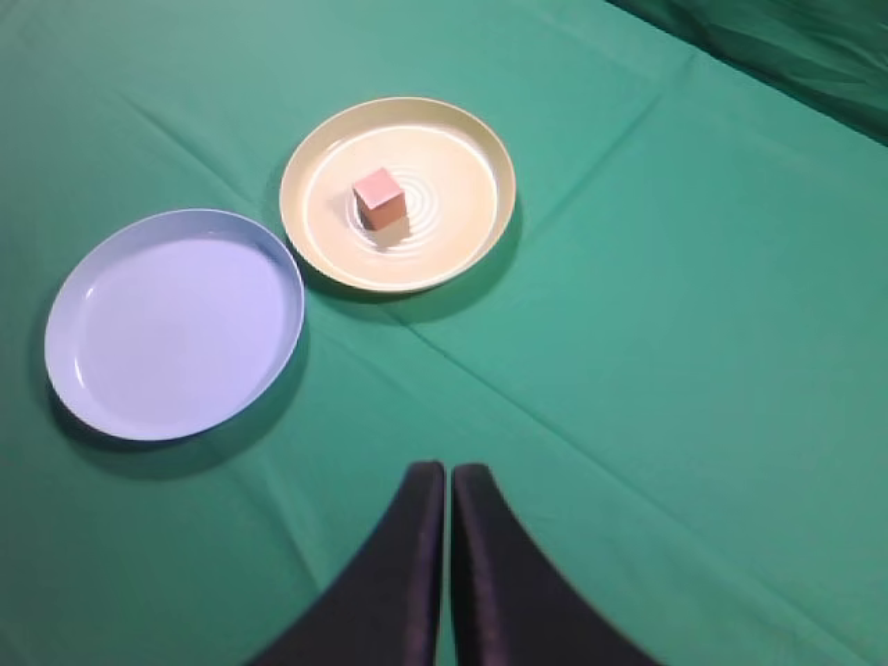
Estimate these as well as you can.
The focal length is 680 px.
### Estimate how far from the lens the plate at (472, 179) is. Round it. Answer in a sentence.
From where the picture was taken, the plate at (472, 179) is about 56 centimetres away.

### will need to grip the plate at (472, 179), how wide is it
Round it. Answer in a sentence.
From the image, the width of the plate at (472, 179) is estimated at 19 centimetres.

